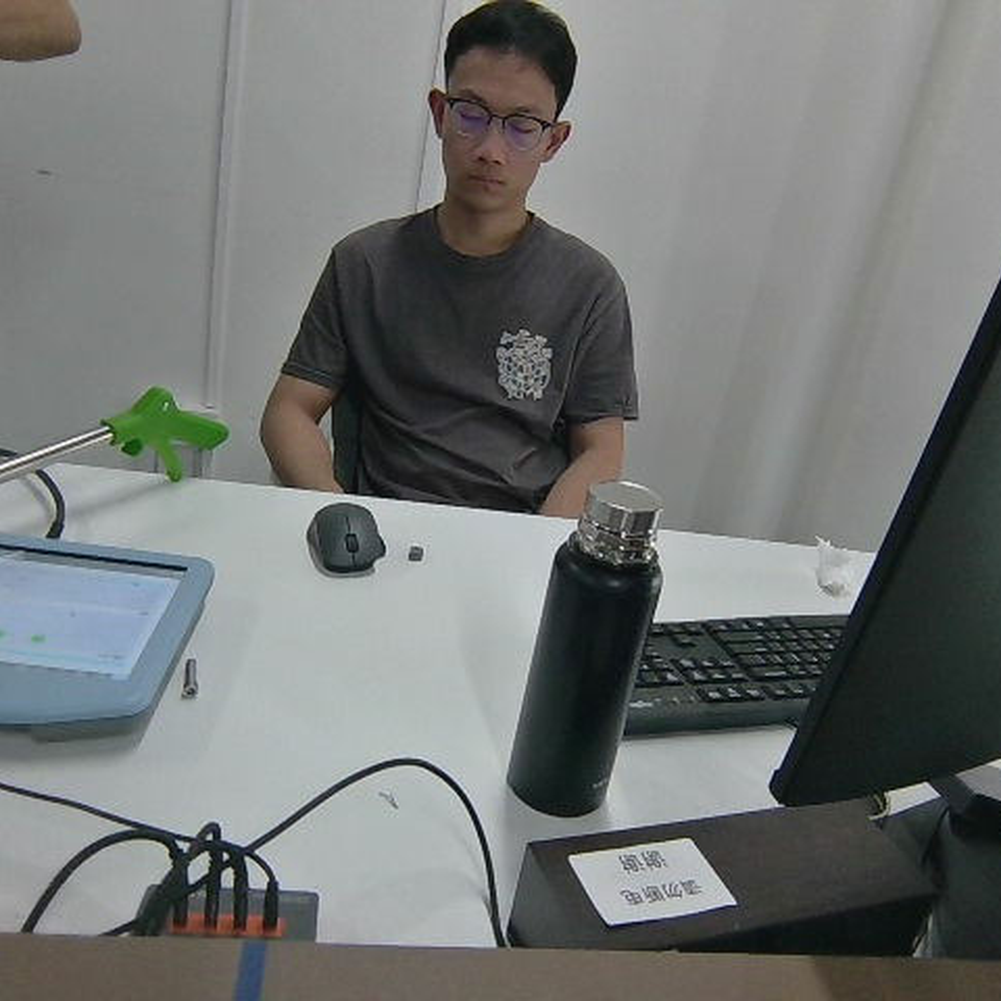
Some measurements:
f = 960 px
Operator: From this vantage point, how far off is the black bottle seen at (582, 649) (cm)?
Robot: Approx. 60.1 centimetres.
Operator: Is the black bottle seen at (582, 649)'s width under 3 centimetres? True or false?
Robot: False.
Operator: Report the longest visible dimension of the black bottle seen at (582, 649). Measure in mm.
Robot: Approx. 232 millimetres.
